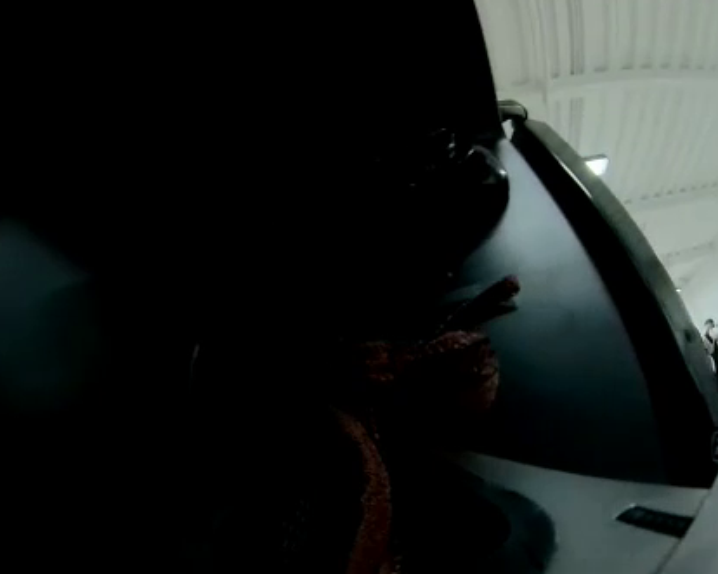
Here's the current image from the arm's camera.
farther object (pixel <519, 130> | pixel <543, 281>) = pixel <519, 130>
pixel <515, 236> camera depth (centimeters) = 14
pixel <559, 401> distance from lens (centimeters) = 9
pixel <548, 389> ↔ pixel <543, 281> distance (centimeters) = 6
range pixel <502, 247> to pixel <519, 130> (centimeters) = 16
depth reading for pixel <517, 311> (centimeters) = 12
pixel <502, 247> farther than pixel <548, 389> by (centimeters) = 4
